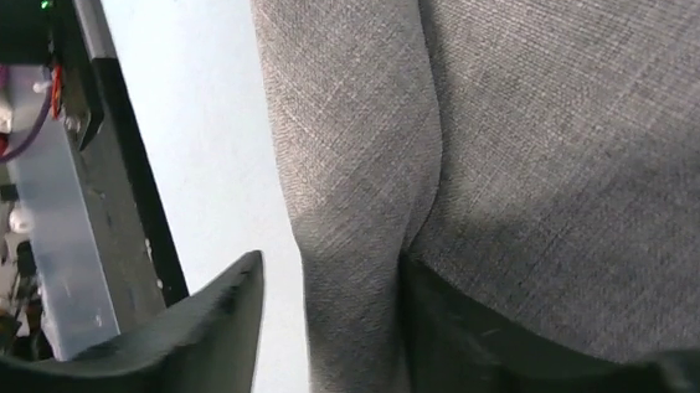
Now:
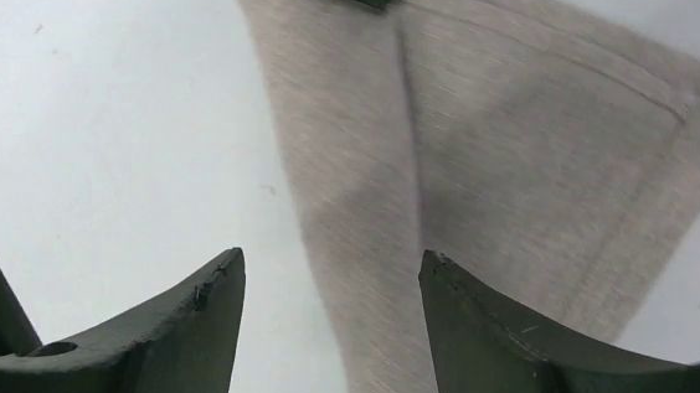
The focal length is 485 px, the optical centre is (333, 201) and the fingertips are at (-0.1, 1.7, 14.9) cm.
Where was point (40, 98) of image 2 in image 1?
[171, 46]
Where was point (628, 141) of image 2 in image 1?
out of view
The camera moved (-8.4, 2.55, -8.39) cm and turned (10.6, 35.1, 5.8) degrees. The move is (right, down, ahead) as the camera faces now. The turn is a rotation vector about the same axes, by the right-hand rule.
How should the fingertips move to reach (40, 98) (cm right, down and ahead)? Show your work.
Same point in image 1: (171, 46)
Lens distortion: small
With the camera's turn undone = (171, 46) rotated by (-10.6, -35.1, -5.8) degrees = (-320, 129)
Disparity in x = -320 − 40 = -360 px
Pixels from centre = -320 − 333 = -653 px
Depth = (focal length × move right − pixels from centre × move ahead) ÷ disparity = (485 × (-8.4) − (-653) × (-8.39)) ÷ (-360) = (-4074 − 5478.67) ÷ (-360) = -9552.67 ÷ (-360) = 26.5 cm
Right of the camera ≈ -16.2 cm
Down from the camera ≈ -5.7 cm
From the fingertips = (right, down, depth) − fingertips = (-16.2, -5.7, 26.5) − (-0.1, 1.7, 14.9) = (-16.1, -7.4, 11.6) cm
Is that point where the fingertips would close? no
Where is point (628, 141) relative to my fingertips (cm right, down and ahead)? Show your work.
Same point in image 1: out of view, so can't triangulate
Estimated depth ≈ 20.5 cm
Right of the camera ≈ 12.7 cm
Down from the camera ≈ -2.5 cm
From the fingertips = (right, down, depth) − fingertips = (12.7, -2.5, 20.5) − (-0.1, 1.7, 14.9) = (12.8, -4.2, 5.6) cm
Is that point where the fingertips would close? no
